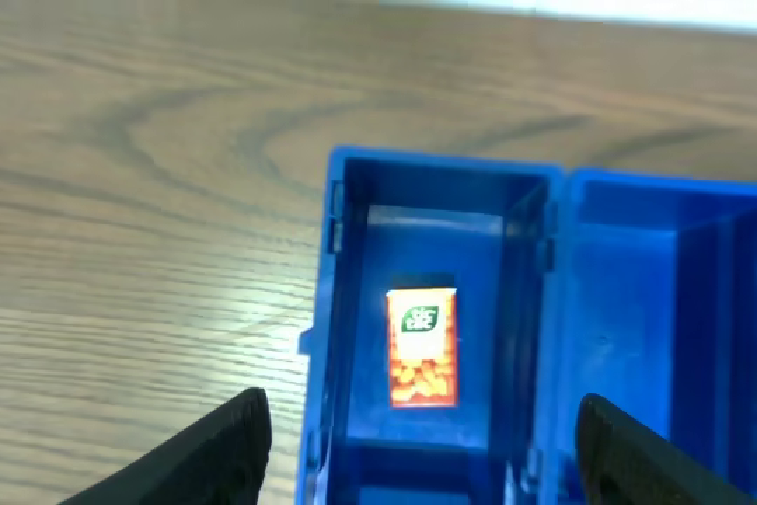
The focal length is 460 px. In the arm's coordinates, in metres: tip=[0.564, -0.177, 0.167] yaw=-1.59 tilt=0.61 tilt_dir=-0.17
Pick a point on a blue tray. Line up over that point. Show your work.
Blue tray: at (674, 281)
Going straight down, the gripper lands at: (403, 361)
Offset right in the image ≈ 0.152 m
Offset up in the image ≈ 0.045 m
Image right, in the arm's axes = (cos(yaw), sin(yaw)) = (cos(-1.59), sin(-1.59)) = (-0.019, -1.000)
Image up, in the arm's axes = (-sin(yaw), cos(yaw)) = (1.000, -0.019)
Move = offset right × image right + offset up × image up = 0.152 × (-0.019, -1.000) + 0.045 × (1.000, -0.019) = (0.042, -0.153) m
New position = tip + move = (0.564, -0.177) + (0.042, -0.153) = (0.606, -0.330) m
Length of the move = √(0.042² + (-0.153)²) = 0.159 m
Lined up to begin with (within 0.02 m)? 0.159 ≥ 0.02, so no
